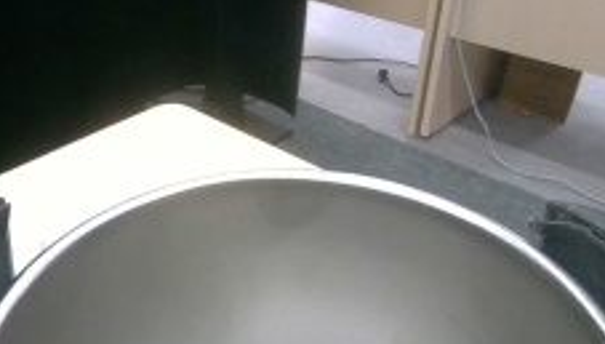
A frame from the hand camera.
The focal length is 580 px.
Which has the larger depth value, the surface at (497, 76) or the surface at (147, 161)? surface at (497, 76)
Quick one: the surface at (30, 233) or the surface at (513, 81), which is farther out from the camera? surface at (513, 81)
The surface at (222, 44) and the surface at (422, 132): how much farther off is the second one? Report lengths in m. Number only. 0.59
How far from the camera would you say the surface at (595, 20) is? Report lengths in m. Number only. 1.44
